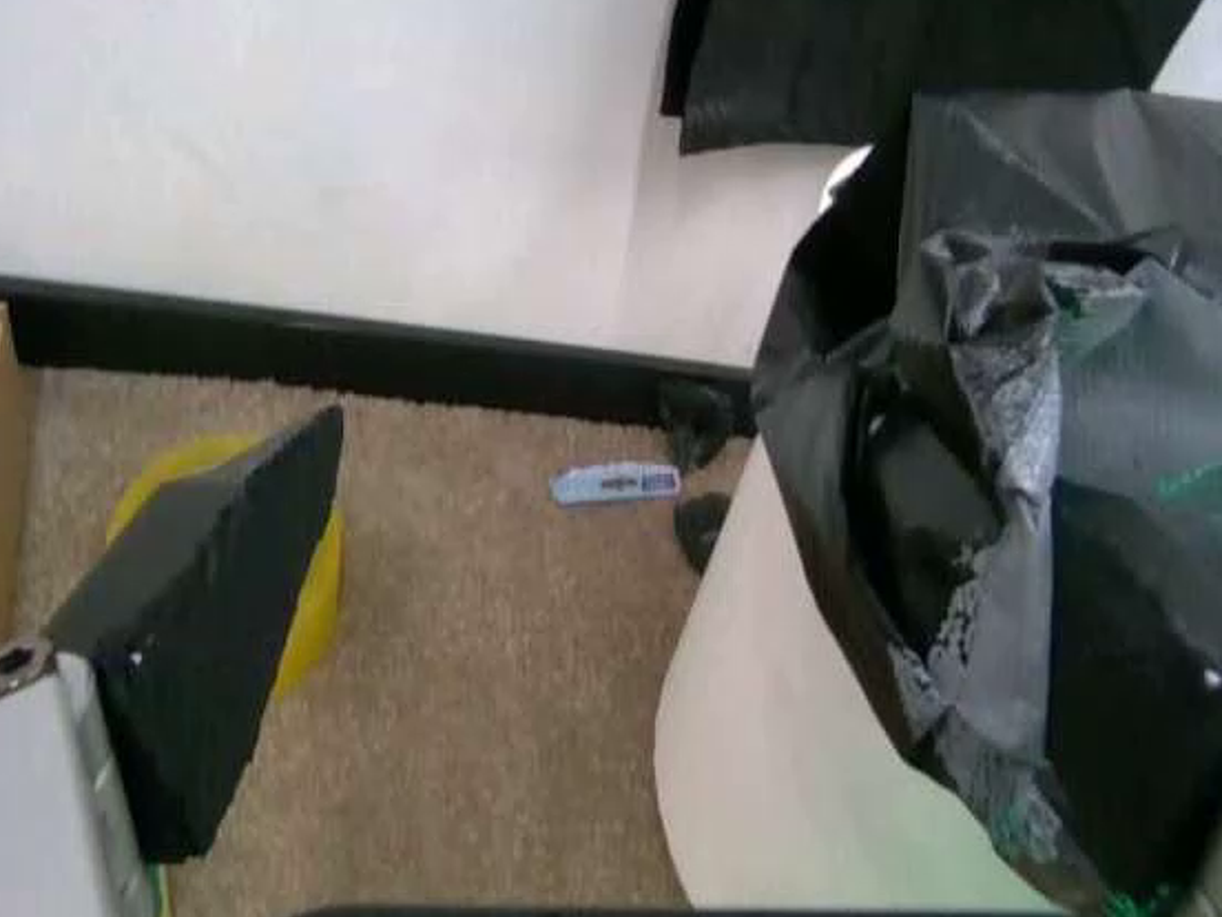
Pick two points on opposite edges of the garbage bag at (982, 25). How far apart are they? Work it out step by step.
Real span ≈ 30.5 cm
Opposite edges: (671, 25), (1183, 25)
Apparent span = 1183 - 671 = 512 px
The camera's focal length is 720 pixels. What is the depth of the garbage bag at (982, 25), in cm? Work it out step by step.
Distance from the camera = focal length × real span / apparent span = 720 × 30.5 / 512 = 42.9 cm
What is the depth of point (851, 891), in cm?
28.8
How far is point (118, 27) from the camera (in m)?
0.376
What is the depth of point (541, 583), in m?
0.485
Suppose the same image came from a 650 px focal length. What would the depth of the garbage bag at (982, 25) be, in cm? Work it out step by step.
Distance from the camera = focal length × real span / apparent span = 650 × 30.5 / 512 = 38.7 cm
